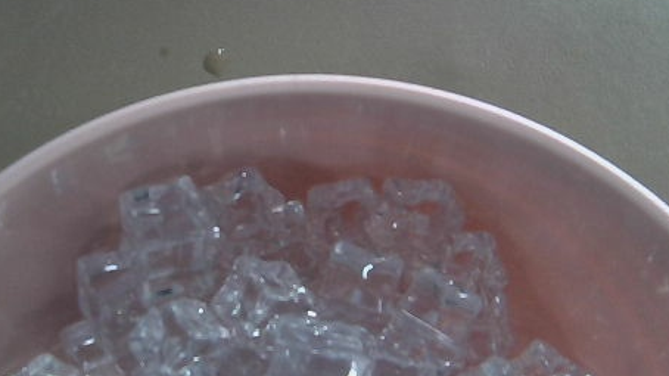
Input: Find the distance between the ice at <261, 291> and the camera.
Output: About 18.5cm.
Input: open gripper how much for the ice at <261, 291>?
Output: Probably around 2.4cm.
